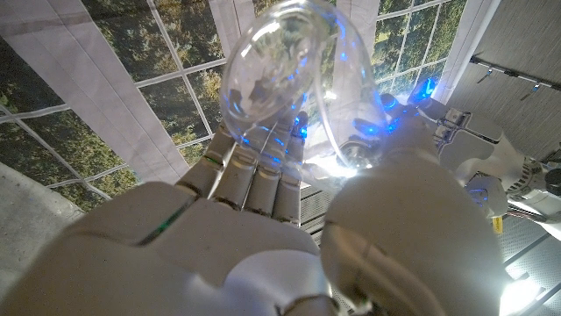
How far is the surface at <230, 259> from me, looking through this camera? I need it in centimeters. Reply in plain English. The surface at <230, 259> lies at roughly 6.0 centimeters from the camera.
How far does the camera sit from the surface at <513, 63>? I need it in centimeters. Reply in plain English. In camera coordinates, the surface at <513, 63> has a depth of 139.4 centimeters.
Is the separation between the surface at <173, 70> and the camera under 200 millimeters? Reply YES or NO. NO.
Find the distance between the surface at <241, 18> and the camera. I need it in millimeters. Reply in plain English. The range from the camera to the surface at <241, 18> is 483 millimeters.
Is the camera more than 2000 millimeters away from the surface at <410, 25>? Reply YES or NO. NO.
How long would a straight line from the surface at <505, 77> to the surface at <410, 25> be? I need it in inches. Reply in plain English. The real-world distance between the surface at <505, 77> and the surface at <410, 25> is approximately 57.3 inches.
